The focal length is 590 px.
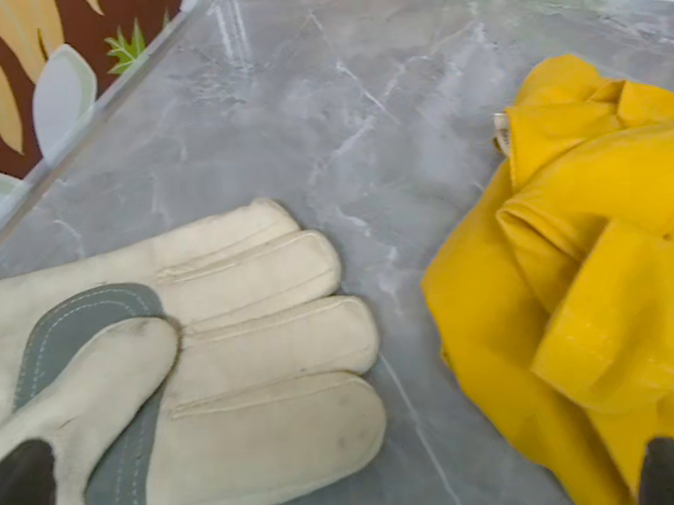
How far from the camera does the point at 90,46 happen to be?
18.26 inches

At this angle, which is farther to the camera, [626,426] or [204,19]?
[204,19]

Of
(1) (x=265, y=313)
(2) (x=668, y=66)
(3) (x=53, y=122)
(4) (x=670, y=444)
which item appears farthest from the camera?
(3) (x=53, y=122)

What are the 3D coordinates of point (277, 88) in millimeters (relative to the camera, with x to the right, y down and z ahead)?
(-42, -110, 404)

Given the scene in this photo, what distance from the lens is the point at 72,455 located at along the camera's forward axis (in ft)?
0.82

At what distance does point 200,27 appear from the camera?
0.46 meters

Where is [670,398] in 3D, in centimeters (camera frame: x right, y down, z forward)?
(11.0, 4.3, 20.4)

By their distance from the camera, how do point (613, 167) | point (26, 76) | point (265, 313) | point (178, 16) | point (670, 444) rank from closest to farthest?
point (670, 444) < point (613, 167) < point (265, 313) < point (26, 76) < point (178, 16)

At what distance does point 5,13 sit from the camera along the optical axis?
0.38m

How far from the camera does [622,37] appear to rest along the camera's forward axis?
0.40 metres

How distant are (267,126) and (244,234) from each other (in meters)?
0.10

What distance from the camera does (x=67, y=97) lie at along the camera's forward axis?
0.46 meters

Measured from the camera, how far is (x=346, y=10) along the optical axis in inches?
17.90

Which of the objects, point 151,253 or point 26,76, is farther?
point 26,76

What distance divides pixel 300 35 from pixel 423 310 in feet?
0.80

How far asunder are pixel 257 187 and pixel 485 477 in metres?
0.19

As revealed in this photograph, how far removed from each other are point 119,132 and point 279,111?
110mm

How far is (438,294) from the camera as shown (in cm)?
26.1

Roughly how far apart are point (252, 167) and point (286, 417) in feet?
0.52

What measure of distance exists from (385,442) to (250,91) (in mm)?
243

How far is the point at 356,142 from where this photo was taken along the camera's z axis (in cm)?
36.5

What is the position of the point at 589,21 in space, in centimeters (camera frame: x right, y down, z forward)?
(18.7, -16.0, 41.3)
